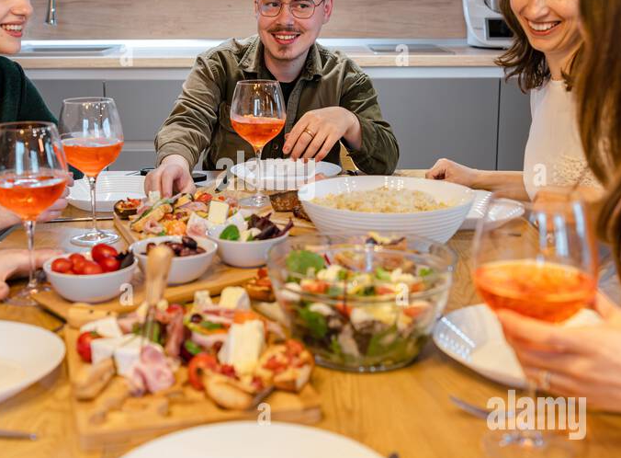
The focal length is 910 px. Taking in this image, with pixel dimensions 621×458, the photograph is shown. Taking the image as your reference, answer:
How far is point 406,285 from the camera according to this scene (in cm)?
105

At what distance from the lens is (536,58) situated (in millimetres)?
2276

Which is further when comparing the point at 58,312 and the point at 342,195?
the point at 342,195

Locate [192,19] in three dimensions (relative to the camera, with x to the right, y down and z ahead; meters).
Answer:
(-0.57, -1.00, 4.34)

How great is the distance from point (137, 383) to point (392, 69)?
298 centimetres

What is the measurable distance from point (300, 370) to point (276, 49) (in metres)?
1.92

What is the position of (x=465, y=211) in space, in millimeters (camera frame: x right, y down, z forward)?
(256, -30, 1527)

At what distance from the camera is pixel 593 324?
2.91 feet

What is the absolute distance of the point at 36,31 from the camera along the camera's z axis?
14.2 feet

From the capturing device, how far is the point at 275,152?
8.29ft

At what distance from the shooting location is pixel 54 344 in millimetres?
1076

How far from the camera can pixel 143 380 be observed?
3.15 feet

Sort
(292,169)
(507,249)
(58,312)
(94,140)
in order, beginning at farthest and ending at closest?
(292,169), (94,140), (58,312), (507,249)

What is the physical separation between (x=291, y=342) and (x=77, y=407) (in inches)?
9.7

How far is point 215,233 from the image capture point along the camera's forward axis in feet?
4.86

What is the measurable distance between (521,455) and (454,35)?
12.3ft

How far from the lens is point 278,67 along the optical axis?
286 cm

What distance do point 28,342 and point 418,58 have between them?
9.51 ft

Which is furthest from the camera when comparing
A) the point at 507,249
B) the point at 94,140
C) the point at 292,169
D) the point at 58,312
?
the point at 292,169

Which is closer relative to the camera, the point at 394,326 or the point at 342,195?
the point at 394,326

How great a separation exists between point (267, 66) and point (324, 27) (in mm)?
1542

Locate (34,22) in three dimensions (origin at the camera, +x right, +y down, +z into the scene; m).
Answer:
(-1.33, -0.99, 4.31)

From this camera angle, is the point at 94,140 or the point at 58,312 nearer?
the point at 58,312
